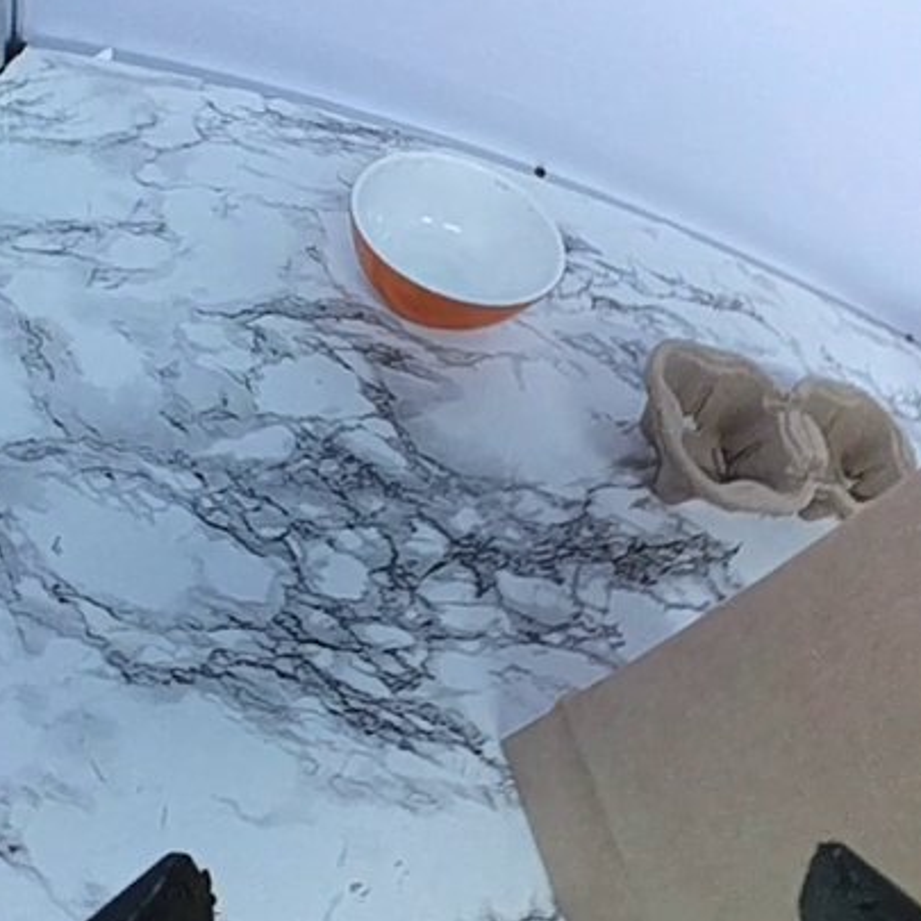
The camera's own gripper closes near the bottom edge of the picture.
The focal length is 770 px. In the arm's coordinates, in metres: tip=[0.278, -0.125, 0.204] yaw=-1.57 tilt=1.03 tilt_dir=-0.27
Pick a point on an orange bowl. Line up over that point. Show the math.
Orange bowl: at (460, 251)
Going straight down, the gripper lands at: (294, 903)
Error right in the image: about 0.053 m
Error up in the image: about 0.334 m
Image right, in the arm's axes = (cos(yaw), sin(yaw)) = (cos(-1.57), sin(-1.57)) = (0.001, -1.000)
Image up, in the arm's axes = (-sin(yaw), cos(yaw)) = (1.000, 0.001)
Move = error right * image right + error up * image up = 0.053 * (0.001, -1.000) + 0.334 * (1.000, 0.001) = (0.334, -0.053) m
Goal = tip + move = (0.278, -0.125) + (0.334, -0.053) = (0.612, -0.178) m
Distance to move = sqrt(0.334^2 + (-0.053)^2) = 0.338 m
Lined up before the move (within 0.02 m)? 0.338 >= 0.02, so no
